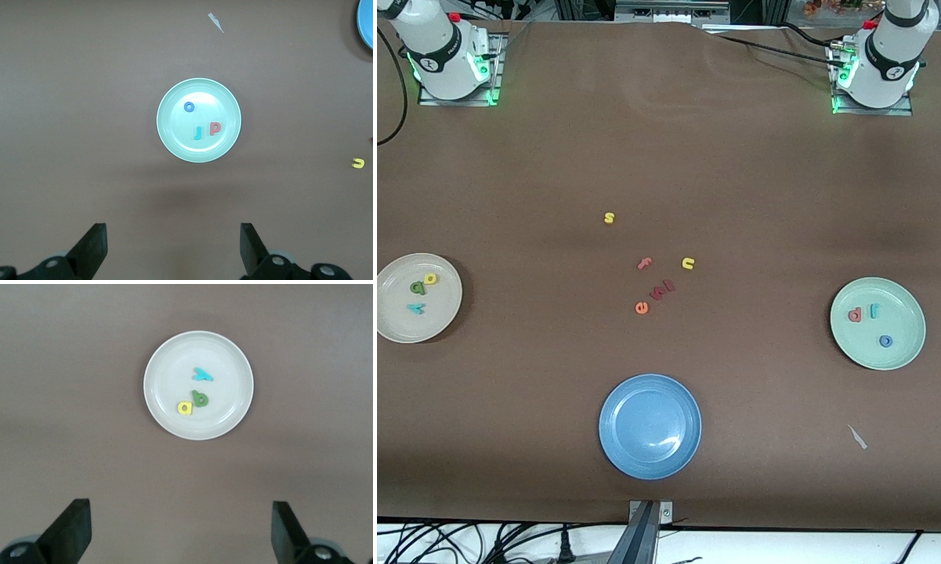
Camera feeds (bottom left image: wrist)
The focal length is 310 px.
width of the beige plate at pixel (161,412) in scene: 20 cm
